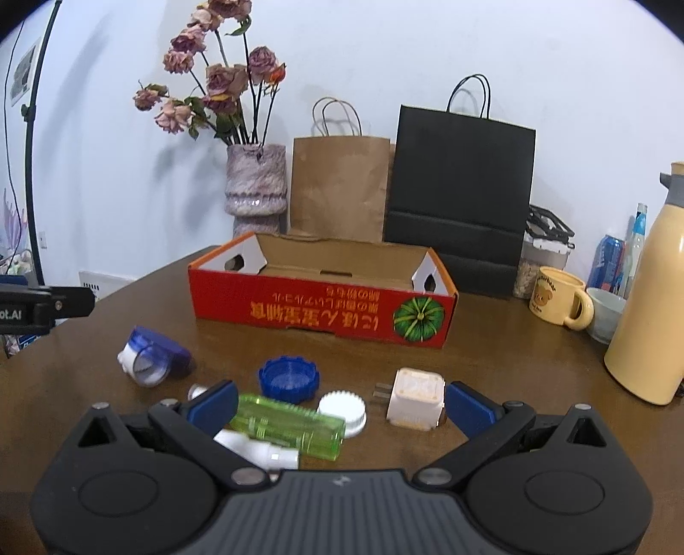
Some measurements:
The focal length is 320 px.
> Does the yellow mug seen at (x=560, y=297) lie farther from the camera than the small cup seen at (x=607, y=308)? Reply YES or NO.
YES.
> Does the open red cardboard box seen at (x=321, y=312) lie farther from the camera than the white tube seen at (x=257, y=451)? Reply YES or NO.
YES.
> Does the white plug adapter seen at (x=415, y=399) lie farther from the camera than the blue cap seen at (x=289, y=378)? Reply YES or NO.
NO.
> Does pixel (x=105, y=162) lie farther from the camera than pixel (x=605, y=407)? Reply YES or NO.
YES.
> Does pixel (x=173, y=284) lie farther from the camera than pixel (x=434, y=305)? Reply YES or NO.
YES.
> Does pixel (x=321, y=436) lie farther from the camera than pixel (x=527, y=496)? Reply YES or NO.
YES.
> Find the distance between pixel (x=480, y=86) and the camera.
493 mm.
